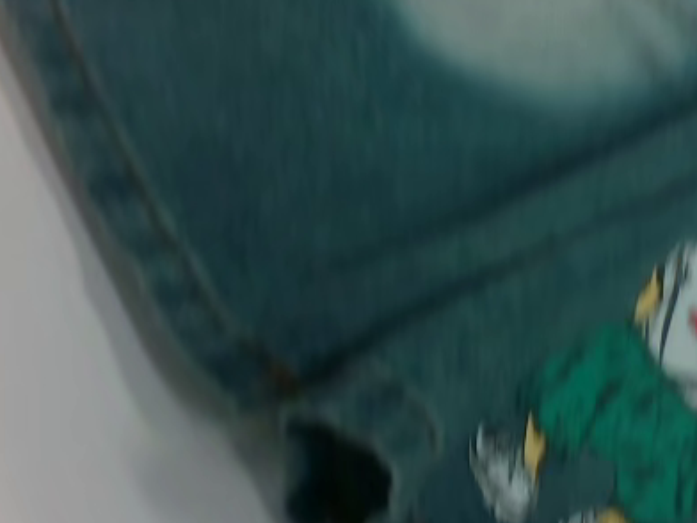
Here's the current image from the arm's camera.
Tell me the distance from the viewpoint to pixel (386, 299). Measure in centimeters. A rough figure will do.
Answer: 25
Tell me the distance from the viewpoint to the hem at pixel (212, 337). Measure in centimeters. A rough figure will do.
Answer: 24
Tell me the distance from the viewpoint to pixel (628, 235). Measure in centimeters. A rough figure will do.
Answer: 28
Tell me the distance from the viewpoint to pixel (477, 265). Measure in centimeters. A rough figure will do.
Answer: 26
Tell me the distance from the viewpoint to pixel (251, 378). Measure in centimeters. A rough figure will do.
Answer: 23
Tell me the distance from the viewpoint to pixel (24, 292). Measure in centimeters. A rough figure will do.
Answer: 24
